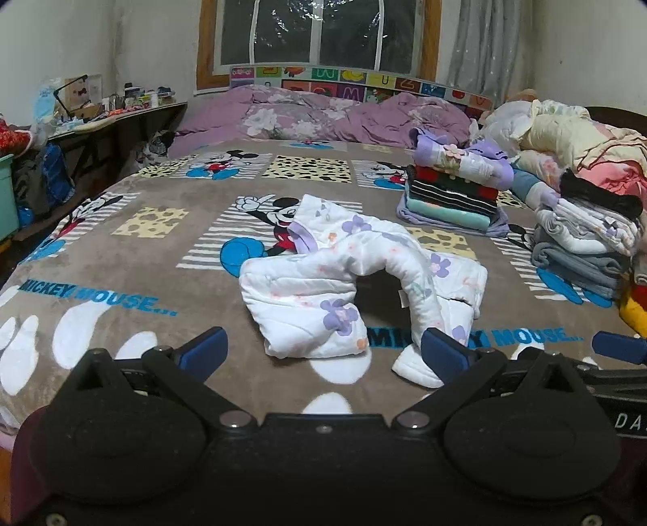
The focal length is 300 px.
> What distance separates the spot at pixel x=316, y=117 from the camera (centimeters)? No need to be exact. Write numbers in words.
One hundred forty-eight centimetres
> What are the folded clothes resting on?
A bed with a cartoon-print blanket
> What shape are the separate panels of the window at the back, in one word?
Rectangular
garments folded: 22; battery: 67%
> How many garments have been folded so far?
22 garments have been folded so far.
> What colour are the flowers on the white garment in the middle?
Light purple
